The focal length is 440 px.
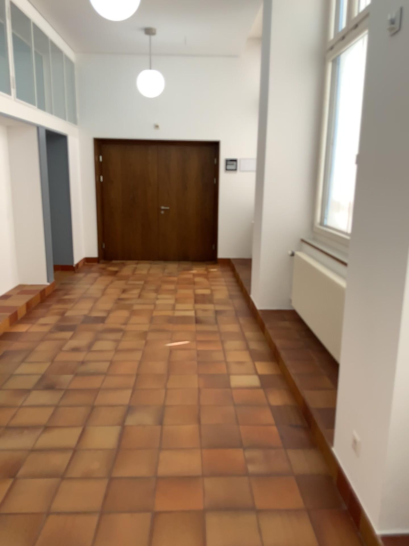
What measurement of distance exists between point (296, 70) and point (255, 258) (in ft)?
6.59

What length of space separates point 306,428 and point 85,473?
1.39 metres

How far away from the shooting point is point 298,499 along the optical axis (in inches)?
87.6

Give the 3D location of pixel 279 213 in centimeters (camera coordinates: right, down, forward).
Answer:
(83, -59, 488)

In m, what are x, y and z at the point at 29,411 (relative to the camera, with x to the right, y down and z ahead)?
(-1.17, 0.97, 2.99)

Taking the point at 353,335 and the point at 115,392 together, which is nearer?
the point at 353,335

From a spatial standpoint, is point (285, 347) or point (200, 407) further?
point (285, 347)

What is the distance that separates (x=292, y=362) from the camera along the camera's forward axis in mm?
3629

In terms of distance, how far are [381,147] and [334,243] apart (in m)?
2.50

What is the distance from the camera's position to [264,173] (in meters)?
4.80

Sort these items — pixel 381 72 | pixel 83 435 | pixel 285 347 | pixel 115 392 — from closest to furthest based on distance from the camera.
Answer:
pixel 381 72, pixel 83 435, pixel 115 392, pixel 285 347

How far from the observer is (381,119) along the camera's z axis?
186 centimetres

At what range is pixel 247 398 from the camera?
127 inches

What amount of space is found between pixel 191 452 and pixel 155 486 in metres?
0.34

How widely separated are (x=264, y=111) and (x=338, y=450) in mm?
3497

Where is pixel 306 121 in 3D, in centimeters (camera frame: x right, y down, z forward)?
(110, -155, 474)

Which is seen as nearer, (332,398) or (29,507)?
(29,507)

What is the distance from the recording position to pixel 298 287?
180 inches

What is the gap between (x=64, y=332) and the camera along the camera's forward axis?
4480 millimetres

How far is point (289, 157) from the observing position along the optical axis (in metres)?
4.79

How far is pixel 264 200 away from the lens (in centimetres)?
486

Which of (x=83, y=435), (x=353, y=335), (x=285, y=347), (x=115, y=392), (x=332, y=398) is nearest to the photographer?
(x=353, y=335)

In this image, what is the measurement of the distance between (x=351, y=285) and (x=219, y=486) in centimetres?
124
